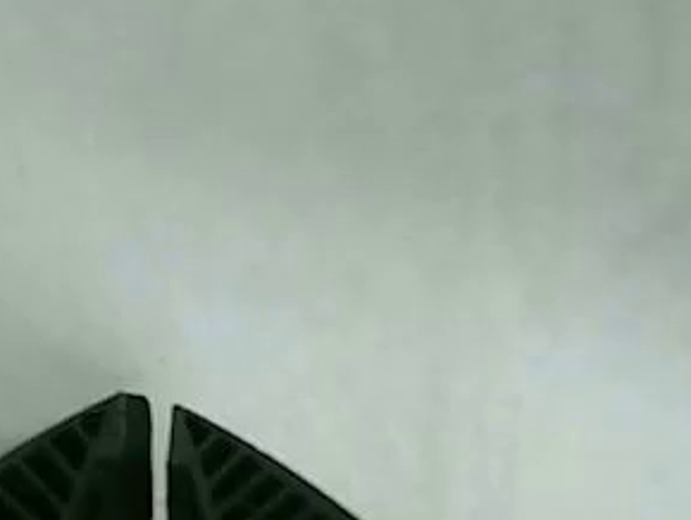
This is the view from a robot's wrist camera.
Judging by eye, pixel (167,127) is 13.0 cm from the camera.
The distance of pixel (646,180) from pixel (232,151) is about 5.4 cm.
The camera depth at pixel (506,180) is 14.1 cm.
Looking through the camera, pixel (315,106) is about 13.5 cm away.
From where the picture was taken, pixel (646,180) is about 14.5 cm away.
The range from the camera to pixel (232,151) is 13.2 cm.
Pixel (122,246) sits 12.9 cm from the camera.
